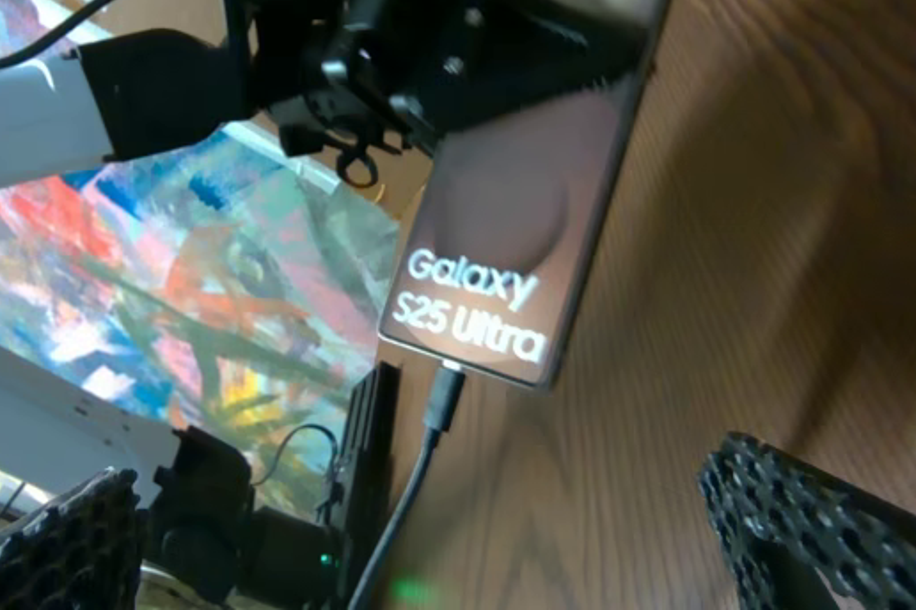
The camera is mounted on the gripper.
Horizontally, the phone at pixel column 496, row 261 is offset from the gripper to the right.
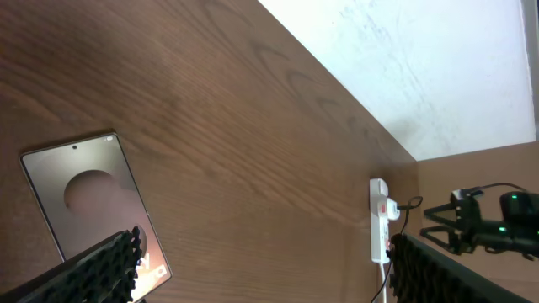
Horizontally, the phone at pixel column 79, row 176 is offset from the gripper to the left.
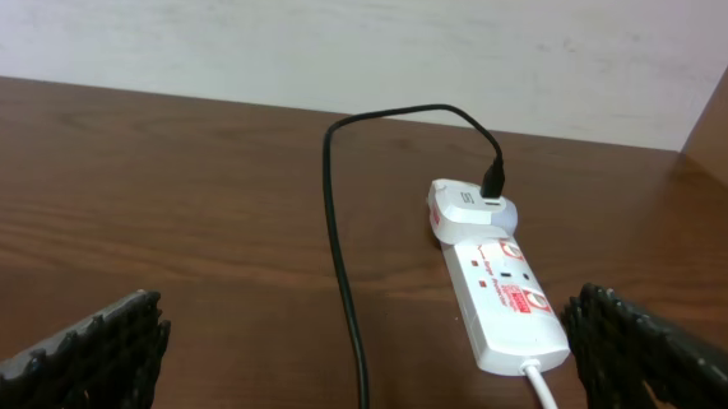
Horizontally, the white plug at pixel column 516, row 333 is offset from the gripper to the right.
